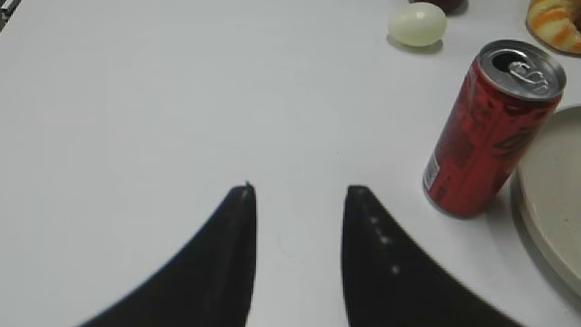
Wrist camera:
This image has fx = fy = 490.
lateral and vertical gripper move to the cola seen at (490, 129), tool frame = right: 0.119 m, down: 0.054 m
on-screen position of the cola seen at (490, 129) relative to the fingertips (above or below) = above
